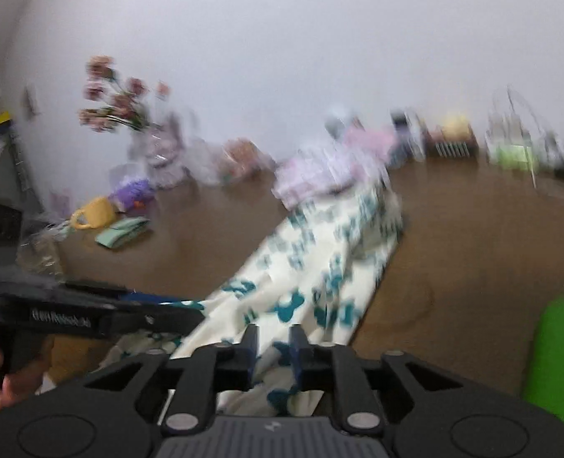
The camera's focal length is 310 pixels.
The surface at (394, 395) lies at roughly 71 millimetres from the camera.
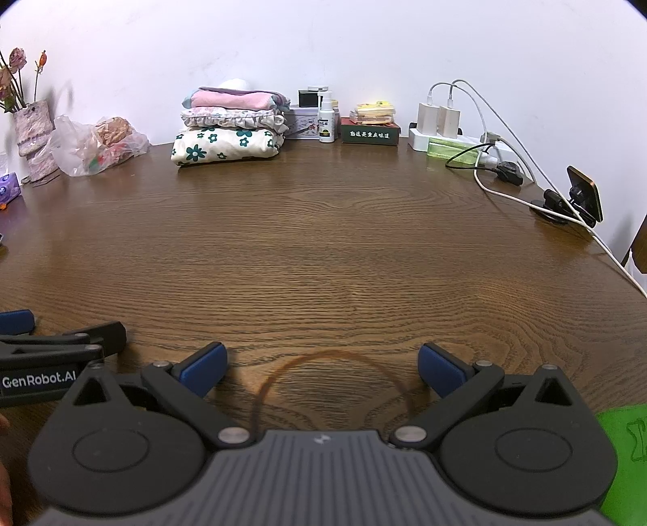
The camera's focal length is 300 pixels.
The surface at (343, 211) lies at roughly 292 millimetres from the camera.
